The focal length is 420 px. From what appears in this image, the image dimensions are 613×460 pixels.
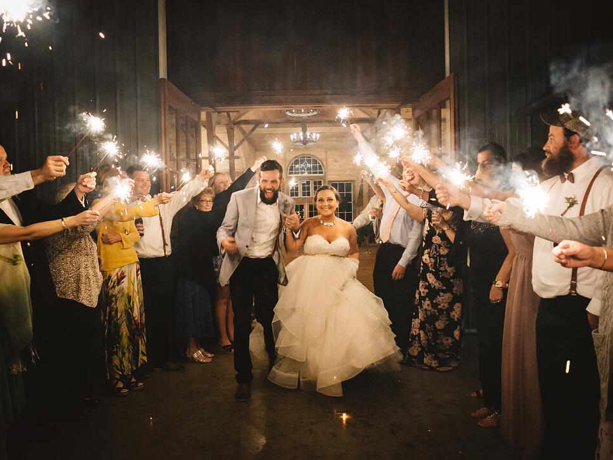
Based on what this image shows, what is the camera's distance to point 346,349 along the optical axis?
138 inches

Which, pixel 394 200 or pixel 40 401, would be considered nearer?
pixel 40 401

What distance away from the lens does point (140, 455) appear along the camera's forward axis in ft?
8.38

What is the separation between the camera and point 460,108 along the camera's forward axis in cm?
497

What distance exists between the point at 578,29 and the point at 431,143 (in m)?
1.82

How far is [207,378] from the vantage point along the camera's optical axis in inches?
152

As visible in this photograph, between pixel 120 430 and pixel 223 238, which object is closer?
pixel 120 430

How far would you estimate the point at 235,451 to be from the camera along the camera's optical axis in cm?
260

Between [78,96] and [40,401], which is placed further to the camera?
[78,96]

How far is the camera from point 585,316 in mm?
2103

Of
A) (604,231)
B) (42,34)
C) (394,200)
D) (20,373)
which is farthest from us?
(394,200)

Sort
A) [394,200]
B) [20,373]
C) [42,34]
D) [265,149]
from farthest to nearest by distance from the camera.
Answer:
[265,149], [394,200], [42,34], [20,373]

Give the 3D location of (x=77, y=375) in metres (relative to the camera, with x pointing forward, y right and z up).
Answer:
(3.10, -1.69, -1.07)

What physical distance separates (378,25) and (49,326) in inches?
197

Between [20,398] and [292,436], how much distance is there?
5.40 ft

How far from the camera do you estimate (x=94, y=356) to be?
11.8ft

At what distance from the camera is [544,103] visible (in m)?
3.89

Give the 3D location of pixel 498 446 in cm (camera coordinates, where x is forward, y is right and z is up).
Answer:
(266, 120, -135)

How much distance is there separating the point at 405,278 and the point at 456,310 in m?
0.60

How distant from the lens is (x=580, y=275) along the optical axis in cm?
210

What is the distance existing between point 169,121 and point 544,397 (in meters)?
4.35

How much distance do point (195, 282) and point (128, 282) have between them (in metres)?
0.89

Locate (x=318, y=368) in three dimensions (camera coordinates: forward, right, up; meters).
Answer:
(3.51, 0.10, -1.15)
